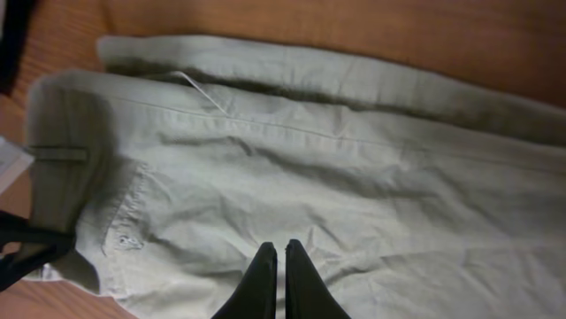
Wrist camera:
1. Which is at less depth: the spot at <35, 32> or the spot at <470, 190>?
(A) the spot at <35, 32>
(B) the spot at <470, 190>
(B)
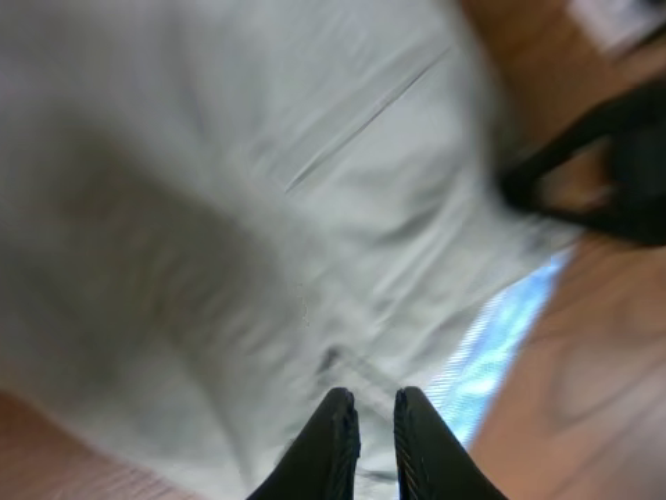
2. Which is at less depth: the spot at <63, 129> or the spot at <471, 138>?
(A) the spot at <63, 129>
(B) the spot at <471, 138>
(A)
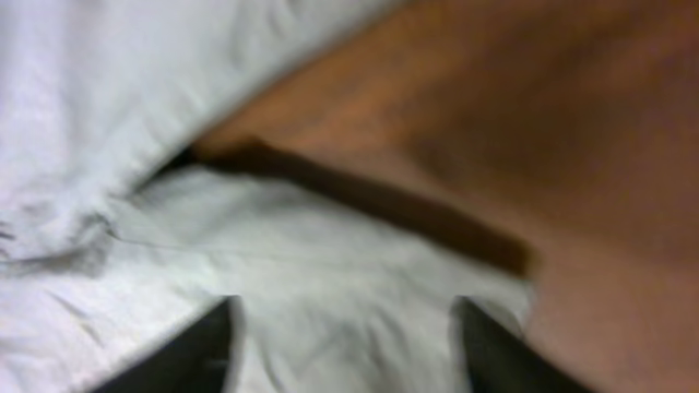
3. Which is at less depth: the spot at <677, 164> or the spot at <119, 64>?
(A) the spot at <119, 64>
(B) the spot at <677, 164>
(B)
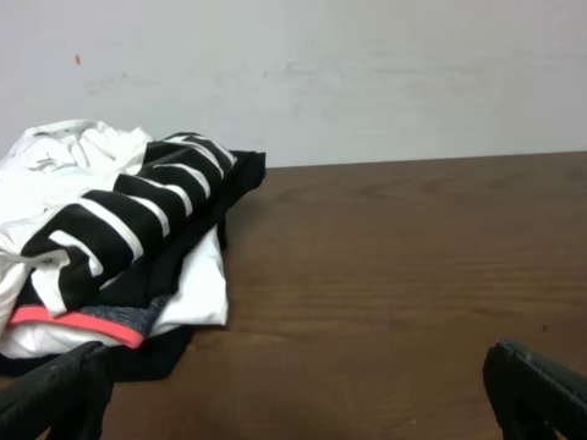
4. Which is at less depth: the spot at <223, 159> or the spot at <50, 370>?
(A) the spot at <223, 159>
(B) the spot at <50, 370>
(B)
